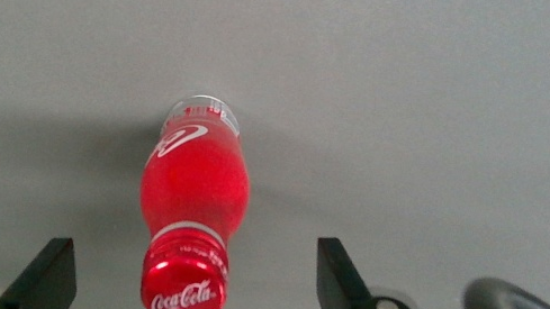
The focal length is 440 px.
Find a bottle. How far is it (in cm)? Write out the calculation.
Location: (196, 185)
Endpoints: (143, 212), (244, 212)
Apparent size = 244 − 143 = 101 px
Real size ≈ 4.0 cm
Depth = focal length × real size ÷ apparent size = 440 × 4.0 ÷ 101 = 17.4 cm
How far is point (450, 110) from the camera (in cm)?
31.2
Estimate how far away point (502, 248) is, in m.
0.337
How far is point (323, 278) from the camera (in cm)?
12.9
